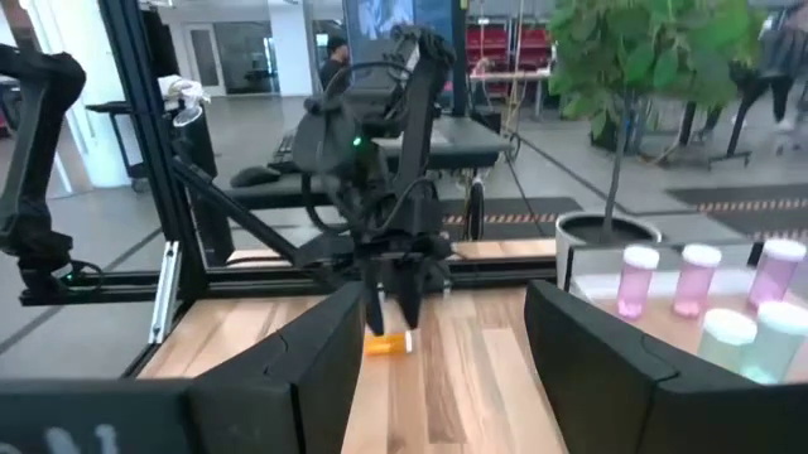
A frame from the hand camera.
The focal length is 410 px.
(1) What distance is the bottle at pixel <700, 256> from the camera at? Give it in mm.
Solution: Estimated at 340 millimeters.
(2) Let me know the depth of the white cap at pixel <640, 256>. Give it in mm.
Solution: That's 341 millimeters.
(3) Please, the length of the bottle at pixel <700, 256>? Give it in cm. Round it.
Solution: My estimate is 7 centimeters.
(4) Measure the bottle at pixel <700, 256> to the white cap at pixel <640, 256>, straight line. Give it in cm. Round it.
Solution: Roughly 5 centimeters.
